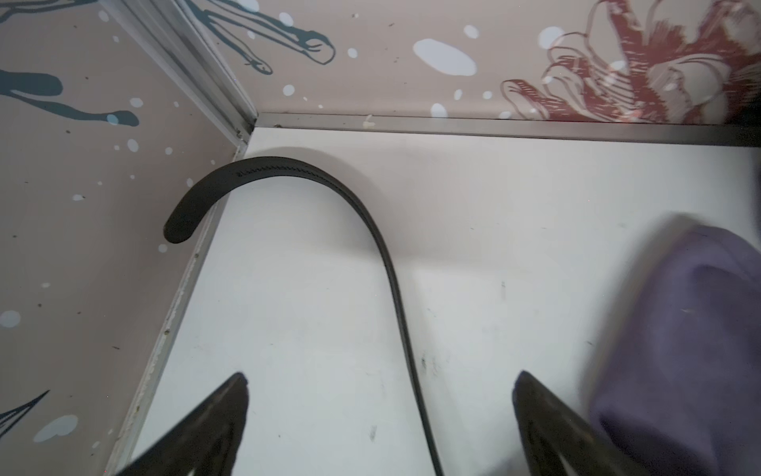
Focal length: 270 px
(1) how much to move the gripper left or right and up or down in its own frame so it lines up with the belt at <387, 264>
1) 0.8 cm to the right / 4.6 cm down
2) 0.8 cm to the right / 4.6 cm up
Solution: 1)
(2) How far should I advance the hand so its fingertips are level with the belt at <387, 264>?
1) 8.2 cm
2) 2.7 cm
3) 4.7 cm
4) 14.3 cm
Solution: 4)
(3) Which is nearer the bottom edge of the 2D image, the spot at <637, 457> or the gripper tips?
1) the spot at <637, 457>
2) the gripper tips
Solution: 1)
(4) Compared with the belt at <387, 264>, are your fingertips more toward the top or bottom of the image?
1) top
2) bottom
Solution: 2)
